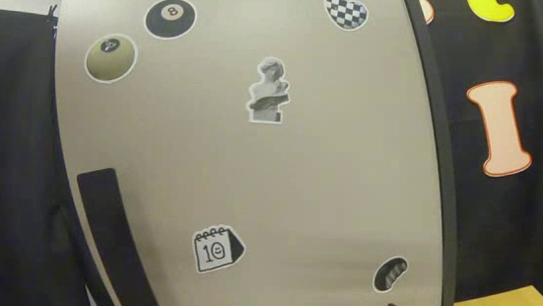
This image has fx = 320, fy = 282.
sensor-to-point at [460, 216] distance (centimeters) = 73.8
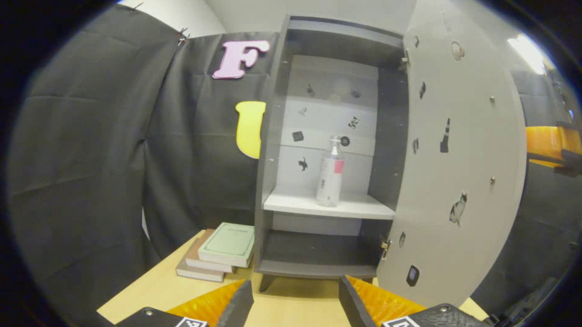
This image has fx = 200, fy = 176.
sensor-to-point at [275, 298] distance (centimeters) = 48.5
